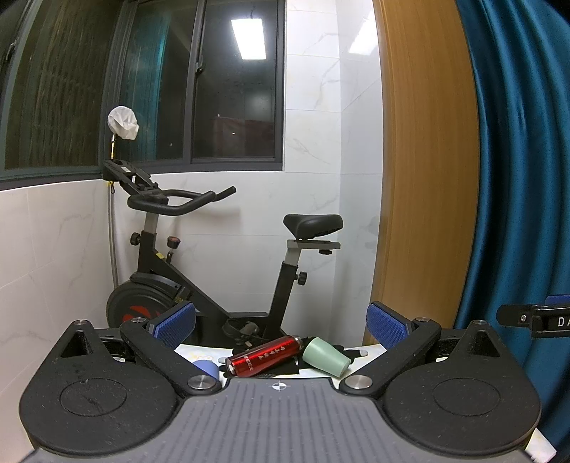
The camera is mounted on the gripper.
At what distance from the camera does the spot at (217, 19) appear, in m? Leave out the unit.
1.090
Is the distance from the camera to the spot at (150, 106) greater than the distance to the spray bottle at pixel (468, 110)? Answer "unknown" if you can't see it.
unknown
So which is further, the pale green cup or the spot at (416, 336)? Answer "unknown" if you can't see it.
pale green cup
How far off is the exercise bike at pixel (188, 287) from whoever took this picture, in m? Leave out the unit. Answer "unknown" if you can't see it.
1.023
Estimate depth: the spot at (195, 114). (in m) Leave out the unit.
1.236
